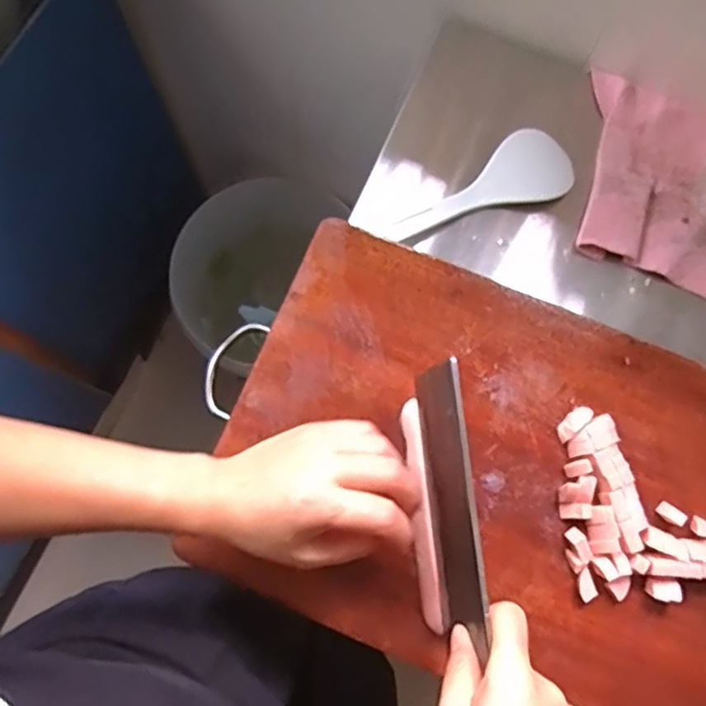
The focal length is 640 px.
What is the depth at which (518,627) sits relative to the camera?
1.107 ft

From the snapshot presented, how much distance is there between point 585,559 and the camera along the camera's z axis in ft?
1.451

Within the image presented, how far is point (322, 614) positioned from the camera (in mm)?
439

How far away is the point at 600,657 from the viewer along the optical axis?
17.14 inches

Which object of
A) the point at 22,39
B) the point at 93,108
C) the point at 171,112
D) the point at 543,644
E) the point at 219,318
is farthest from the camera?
the point at 219,318

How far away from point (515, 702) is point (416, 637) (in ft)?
0.428

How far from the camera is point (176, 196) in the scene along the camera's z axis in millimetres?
933

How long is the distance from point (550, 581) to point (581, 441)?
10.0 centimetres

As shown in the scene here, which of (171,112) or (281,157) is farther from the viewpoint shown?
(281,157)

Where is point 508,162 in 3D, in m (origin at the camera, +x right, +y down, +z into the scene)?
(0.127, -0.157, 0.525)

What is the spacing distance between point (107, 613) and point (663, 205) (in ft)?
1.737

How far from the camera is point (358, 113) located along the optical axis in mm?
935

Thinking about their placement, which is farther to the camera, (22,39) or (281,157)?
(281,157)

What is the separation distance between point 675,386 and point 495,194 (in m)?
0.205

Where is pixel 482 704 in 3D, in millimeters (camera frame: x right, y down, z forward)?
(64, 174, 316)

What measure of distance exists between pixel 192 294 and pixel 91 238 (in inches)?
8.34

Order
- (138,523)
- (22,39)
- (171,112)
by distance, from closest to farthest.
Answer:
(138,523) < (22,39) < (171,112)

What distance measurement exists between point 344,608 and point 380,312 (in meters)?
0.215

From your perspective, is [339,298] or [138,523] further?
[339,298]

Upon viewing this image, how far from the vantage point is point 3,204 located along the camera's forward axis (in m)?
0.763

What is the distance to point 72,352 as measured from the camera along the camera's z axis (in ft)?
3.299

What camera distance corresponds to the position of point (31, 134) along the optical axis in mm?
725

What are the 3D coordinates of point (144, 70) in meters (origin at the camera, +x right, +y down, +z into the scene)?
(-0.255, -0.346, 0.784)
